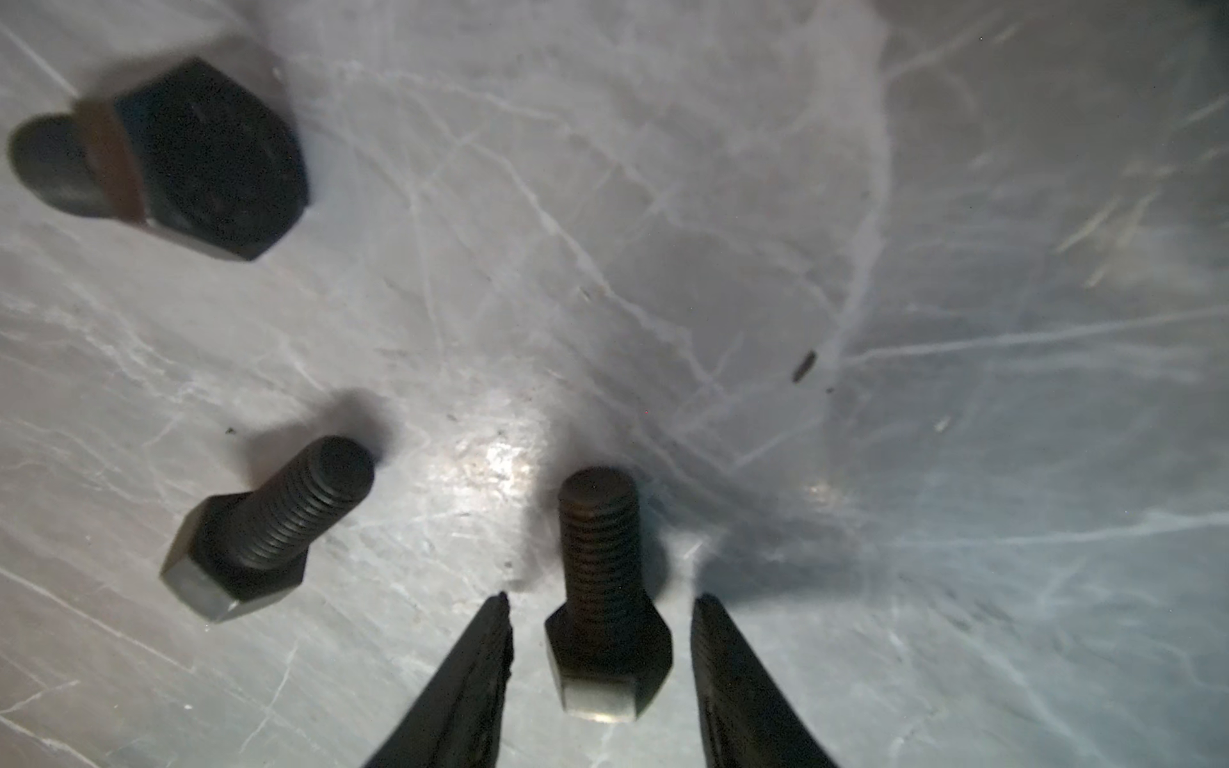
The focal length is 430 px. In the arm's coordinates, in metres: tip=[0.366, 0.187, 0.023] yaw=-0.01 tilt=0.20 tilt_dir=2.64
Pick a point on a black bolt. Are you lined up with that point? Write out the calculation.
Black bolt: at (599, 532)
Going straight down, the gripper lands at: (596, 619)
Error right in the picture ≈ 0.001 m
Error up in the picture ≈ 0.027 m
Picture right, in the arm's axes = (cos(yaw), sin(yaw)) = (cos(-0.01), sin(-0.01)) = (1.000, -0.010)
Picture up, in the arm's axes = (-sin(yaw), cos(yaw)) = (0.010, 1.000)
Move = error right × picture right + error up × picture up = 0.001 × (1.000, -0.010) + 0.027 × (0.010, 1.000) = (0.001, 0.027) m
Goal = tip + move = (0.366, 0.187) + (0.001, 0.027) = (0.367, 0.214) m
Length of the move = √(0.001² + 0.027²) = 0.027 m
Lined up (within 0.02 m)? 0.027 ≥ 0.02, so no
